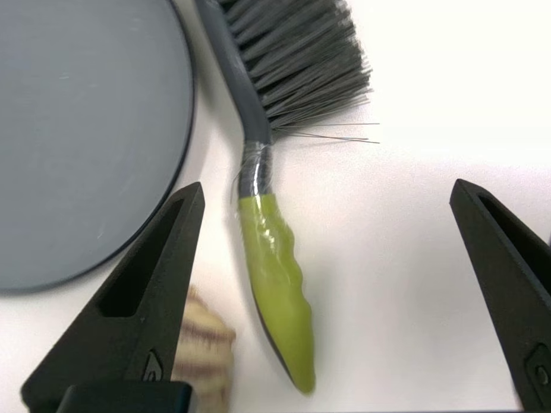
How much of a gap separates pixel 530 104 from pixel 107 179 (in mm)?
259

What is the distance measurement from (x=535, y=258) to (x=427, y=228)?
0.139 meters

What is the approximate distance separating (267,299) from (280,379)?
57 mm

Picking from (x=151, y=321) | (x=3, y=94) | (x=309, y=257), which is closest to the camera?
(x=151, y=321)

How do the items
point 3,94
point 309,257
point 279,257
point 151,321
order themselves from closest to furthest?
point 151,321, point 279,257, point 309,257, point 3,94

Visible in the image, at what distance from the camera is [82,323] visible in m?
0.074

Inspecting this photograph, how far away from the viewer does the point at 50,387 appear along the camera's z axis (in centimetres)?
6.3

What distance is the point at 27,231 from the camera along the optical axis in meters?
0.244

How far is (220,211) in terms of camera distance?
241 mm

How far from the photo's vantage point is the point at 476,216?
0.346ft

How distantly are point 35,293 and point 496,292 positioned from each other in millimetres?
267

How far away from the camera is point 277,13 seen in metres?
0.206

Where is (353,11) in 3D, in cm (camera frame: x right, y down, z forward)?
(4.8, -12.0, 23.3)

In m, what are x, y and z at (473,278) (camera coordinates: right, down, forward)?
(0.117, 0.043, 0.217)

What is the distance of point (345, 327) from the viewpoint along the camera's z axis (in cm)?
22.7

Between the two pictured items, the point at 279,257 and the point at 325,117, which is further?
the point at 325,117

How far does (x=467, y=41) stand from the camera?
22.2 cm

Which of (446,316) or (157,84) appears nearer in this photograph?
(446,316)

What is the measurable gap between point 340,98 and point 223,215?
3.91 inches

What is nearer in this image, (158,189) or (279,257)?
(279,257)

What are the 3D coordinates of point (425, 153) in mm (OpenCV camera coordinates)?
(90, -32, 224)

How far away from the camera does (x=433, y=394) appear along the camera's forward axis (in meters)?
0.218

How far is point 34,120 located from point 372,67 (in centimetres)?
21.4
